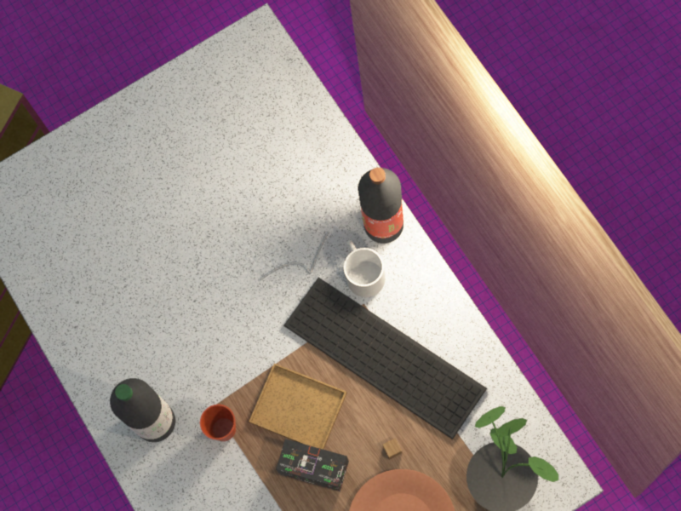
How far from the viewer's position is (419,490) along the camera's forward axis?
2.878 meters

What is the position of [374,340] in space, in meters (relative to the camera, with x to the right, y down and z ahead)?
(0.073, 0.180, 2.971)

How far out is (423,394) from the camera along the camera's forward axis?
2.929m

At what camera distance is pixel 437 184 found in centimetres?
379.0

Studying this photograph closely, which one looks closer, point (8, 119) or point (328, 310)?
point (328, 310)

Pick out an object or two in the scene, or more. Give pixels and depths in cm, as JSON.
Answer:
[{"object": "cup", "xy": [218, 422], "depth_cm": 295.5}]

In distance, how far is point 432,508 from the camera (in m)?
2.868

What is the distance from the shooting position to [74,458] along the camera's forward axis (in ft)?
12.827

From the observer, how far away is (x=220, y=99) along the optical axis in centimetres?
318.2

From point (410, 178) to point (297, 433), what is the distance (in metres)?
1.327

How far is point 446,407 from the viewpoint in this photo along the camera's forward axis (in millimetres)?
2920

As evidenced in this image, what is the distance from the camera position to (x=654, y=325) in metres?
2.677

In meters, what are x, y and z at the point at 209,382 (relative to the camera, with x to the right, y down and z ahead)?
(-0.279, 0.271, 2.987)

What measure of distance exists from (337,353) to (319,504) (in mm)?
319

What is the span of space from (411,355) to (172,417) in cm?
51.8

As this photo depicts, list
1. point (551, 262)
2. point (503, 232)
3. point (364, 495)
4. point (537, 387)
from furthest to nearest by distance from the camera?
point (537, 387), point (503, 232), point (551, 262), point (364, 495)

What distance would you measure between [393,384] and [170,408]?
47.2cm

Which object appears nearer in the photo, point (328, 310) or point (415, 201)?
point (328, 310)
